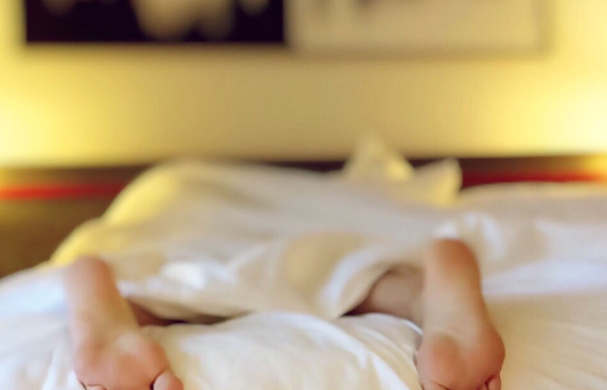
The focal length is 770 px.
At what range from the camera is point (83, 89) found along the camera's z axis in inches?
81.2

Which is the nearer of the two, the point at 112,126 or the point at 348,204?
the point at 348,204

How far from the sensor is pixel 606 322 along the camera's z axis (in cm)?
79

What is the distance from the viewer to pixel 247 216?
1533mm

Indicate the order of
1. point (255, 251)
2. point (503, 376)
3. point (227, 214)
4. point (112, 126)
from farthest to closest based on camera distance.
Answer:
point (112, 126) → point (227, 214) → point (255, 251) → point (503, 376)

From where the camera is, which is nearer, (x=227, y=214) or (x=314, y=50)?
(x=227, y=214)

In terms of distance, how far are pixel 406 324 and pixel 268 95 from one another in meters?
1.41

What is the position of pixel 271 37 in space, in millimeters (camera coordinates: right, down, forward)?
(-89, -436, 2161)

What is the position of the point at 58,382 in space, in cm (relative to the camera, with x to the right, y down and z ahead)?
(-22, 17, 67)

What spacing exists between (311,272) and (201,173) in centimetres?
71

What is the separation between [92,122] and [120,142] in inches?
3.6

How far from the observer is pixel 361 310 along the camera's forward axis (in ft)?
3.17

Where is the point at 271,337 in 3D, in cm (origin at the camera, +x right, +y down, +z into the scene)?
(-3, 14, 76)

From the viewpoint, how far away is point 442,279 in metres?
0.84

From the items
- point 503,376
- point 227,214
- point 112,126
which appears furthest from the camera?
point 112,126

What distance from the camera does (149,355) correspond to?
69cm

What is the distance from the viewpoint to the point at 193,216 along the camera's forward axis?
5.07 ft

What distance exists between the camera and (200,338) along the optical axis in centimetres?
76

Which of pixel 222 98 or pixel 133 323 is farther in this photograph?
pixel 222 98

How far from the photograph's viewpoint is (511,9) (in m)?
2.33

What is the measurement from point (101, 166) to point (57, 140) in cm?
18

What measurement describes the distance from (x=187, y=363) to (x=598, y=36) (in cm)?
207

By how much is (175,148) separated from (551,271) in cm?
128
